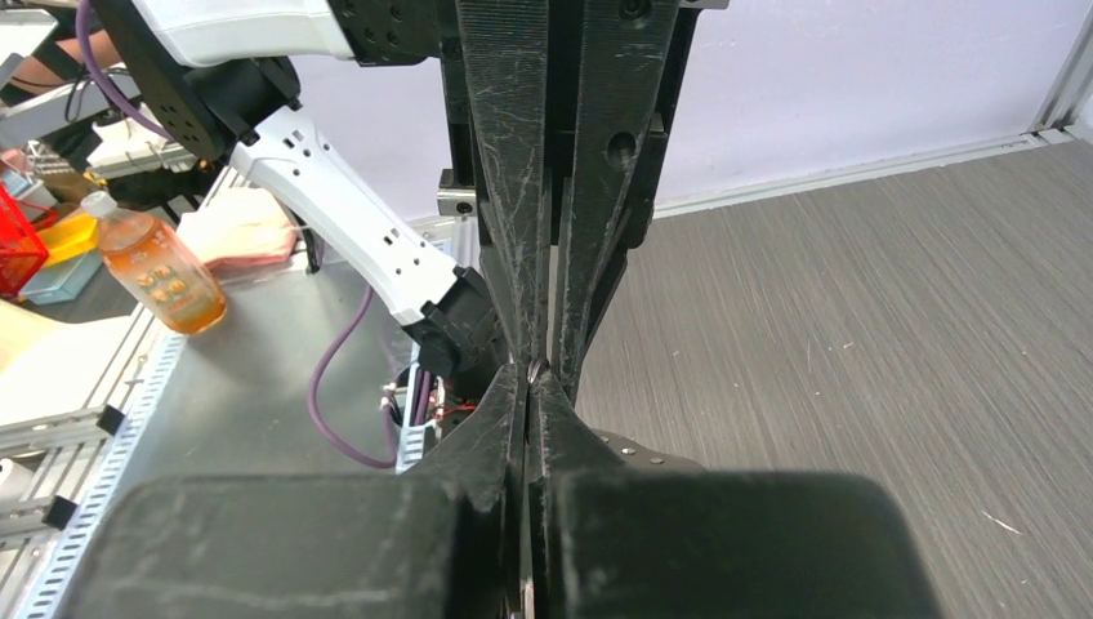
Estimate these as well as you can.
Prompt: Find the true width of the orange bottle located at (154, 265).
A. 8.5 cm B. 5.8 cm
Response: A

